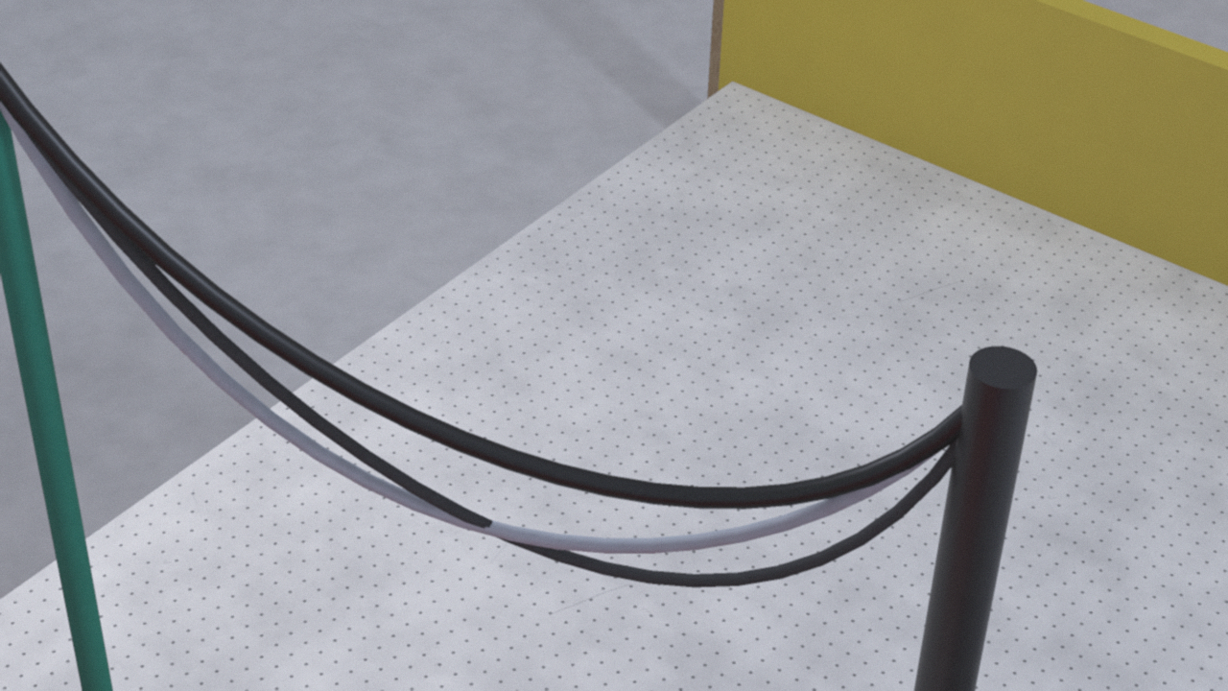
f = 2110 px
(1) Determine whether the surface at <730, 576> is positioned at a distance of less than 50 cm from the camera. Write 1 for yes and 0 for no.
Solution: 0
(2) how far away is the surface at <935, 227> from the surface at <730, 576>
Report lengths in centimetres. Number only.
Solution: 62.7
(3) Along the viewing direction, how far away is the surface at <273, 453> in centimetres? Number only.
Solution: 121.7
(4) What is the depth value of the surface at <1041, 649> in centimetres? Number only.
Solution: 111.2
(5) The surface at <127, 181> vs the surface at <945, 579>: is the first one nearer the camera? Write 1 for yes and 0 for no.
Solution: 0
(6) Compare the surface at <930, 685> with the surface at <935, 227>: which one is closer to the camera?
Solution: surface at <930, 685>
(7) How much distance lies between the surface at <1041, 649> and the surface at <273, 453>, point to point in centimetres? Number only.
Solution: 44.6
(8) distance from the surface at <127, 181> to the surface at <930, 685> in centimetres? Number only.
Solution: 192.9
